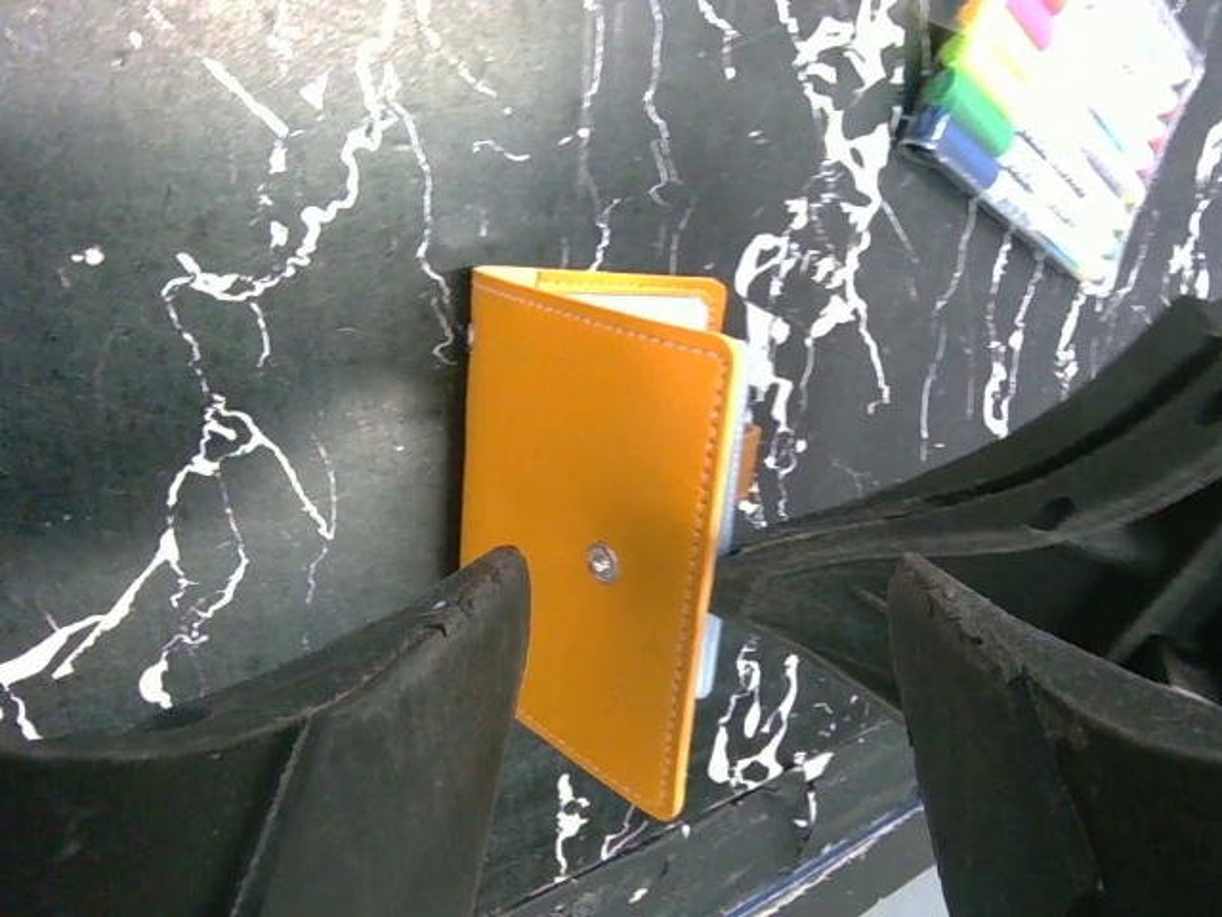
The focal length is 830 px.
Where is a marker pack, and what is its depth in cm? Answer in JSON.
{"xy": [1062, 81], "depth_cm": 28.6}
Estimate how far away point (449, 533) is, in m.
0.214
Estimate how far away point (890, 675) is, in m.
0.188
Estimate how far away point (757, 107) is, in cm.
23.0
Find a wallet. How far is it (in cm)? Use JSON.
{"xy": [606, 434], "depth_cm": 17.4}
